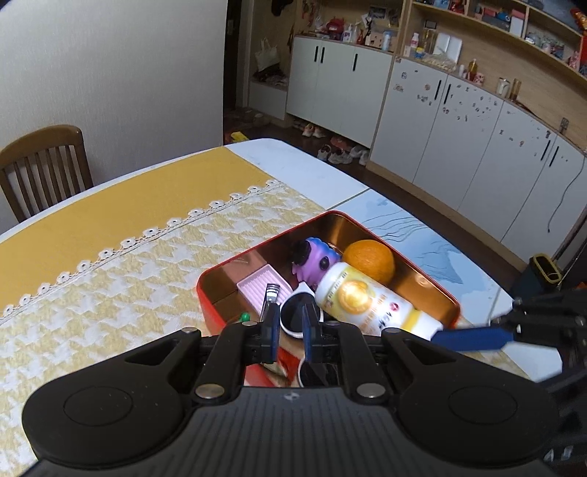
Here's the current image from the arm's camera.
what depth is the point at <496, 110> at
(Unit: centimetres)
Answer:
Estimated at 119.3 cm.
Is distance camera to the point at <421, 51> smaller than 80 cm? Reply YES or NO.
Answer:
NO
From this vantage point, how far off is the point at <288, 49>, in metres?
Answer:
2.347 m or so.
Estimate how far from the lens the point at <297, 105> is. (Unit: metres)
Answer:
Around 2.366 m.
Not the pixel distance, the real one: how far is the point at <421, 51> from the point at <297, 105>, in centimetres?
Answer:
126.9 cm or so.
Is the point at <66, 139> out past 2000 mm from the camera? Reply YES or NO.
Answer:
NO
